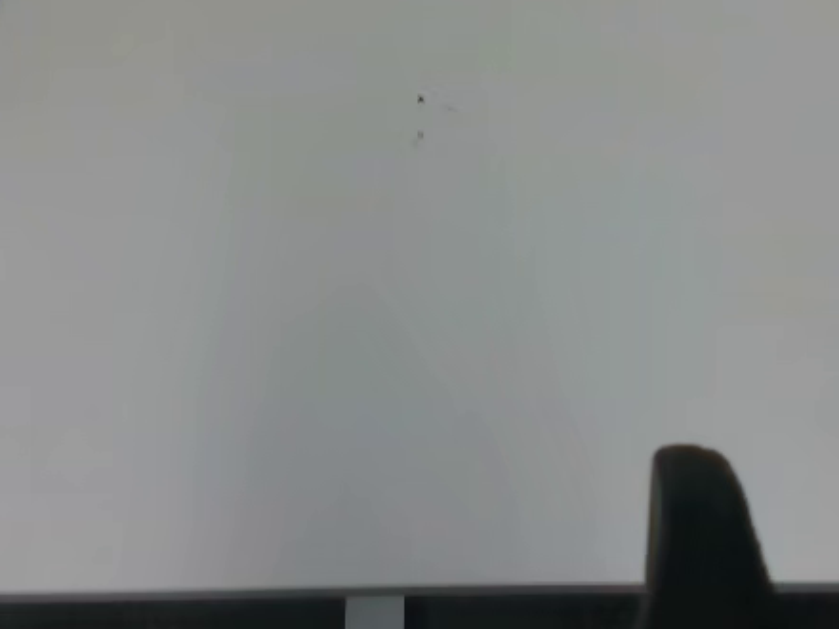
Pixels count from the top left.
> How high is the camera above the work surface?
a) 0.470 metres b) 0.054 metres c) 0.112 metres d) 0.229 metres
a
